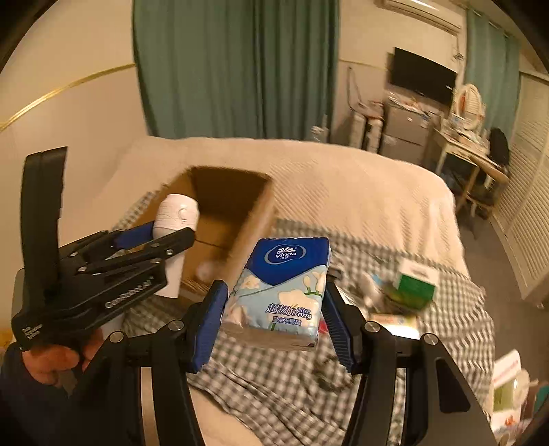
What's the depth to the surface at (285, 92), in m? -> 1.904 m
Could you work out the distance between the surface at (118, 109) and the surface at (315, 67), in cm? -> 182.7 cm
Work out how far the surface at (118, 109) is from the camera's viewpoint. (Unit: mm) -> 659 mm
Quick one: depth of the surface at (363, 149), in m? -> 1.670 m
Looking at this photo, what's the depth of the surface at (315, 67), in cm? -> 162.8 cm
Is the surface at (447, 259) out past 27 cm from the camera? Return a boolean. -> true
